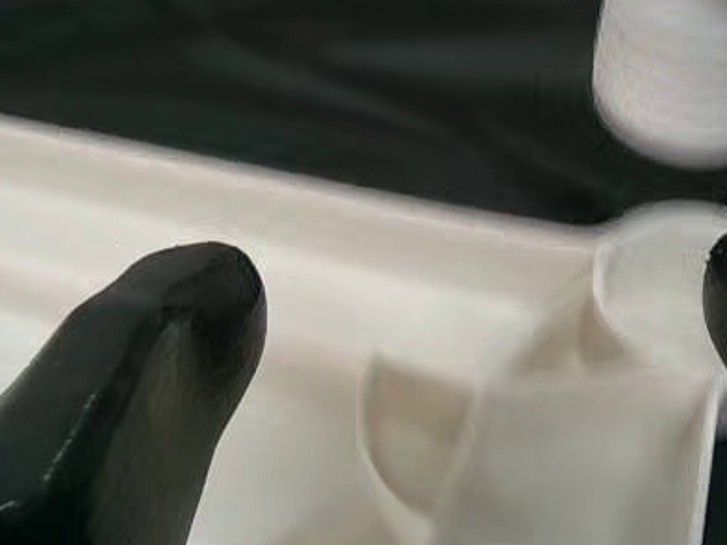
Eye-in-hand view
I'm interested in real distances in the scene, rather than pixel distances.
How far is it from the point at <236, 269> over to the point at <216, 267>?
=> They're about 0.5 centimetres apart.
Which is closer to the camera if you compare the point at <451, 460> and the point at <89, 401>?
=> The point at <89, 401> is the nearer one.
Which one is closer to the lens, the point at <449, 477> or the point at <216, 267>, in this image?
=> The nearer one is the point at <216, 267>.
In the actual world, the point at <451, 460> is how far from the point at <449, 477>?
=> Somewhere around 0.5 centimetres.
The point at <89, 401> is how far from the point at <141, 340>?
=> That's roughly 0.8 centimetres.
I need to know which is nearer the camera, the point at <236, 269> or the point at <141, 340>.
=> The point at <141, 340> is nearer the lens.
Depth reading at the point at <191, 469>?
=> That's 8.4 centimetres.
